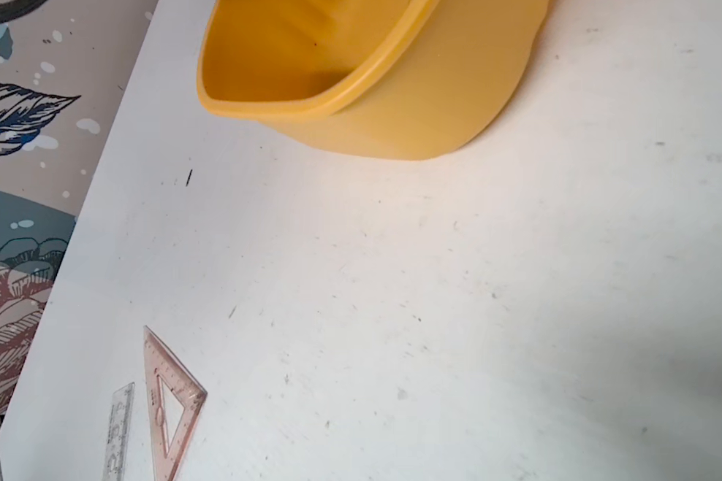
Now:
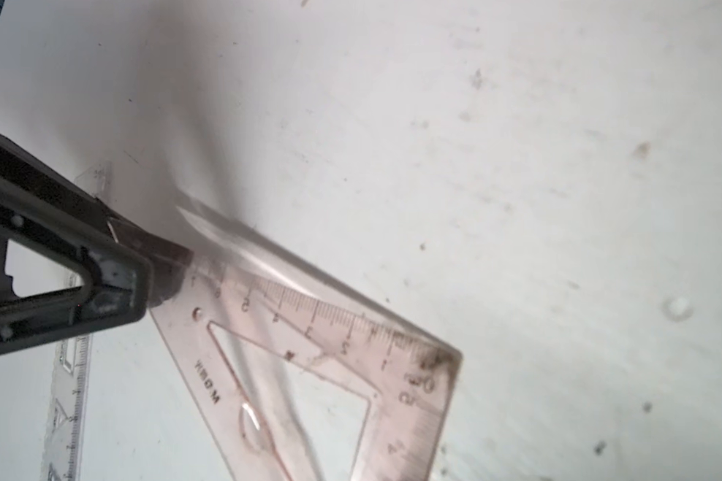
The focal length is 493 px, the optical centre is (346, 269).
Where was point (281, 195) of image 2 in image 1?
[214, 424]
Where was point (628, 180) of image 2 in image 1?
[319, 437]
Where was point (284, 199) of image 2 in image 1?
[215, 427]
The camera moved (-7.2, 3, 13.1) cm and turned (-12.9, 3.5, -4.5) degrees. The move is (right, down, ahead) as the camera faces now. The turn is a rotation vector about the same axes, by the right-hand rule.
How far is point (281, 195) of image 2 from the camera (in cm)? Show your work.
In image 1: (214, 424)
Lens distortion: small, but non-square pixels can throw off triangulation
Depth by eye ≈ 13.2 cm
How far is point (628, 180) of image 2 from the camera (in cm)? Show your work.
In image 1: (319, 437)
Lens distortion: small, but non-square pixels can throw off triangulation
Depth by eye ≈ 7.8 cm
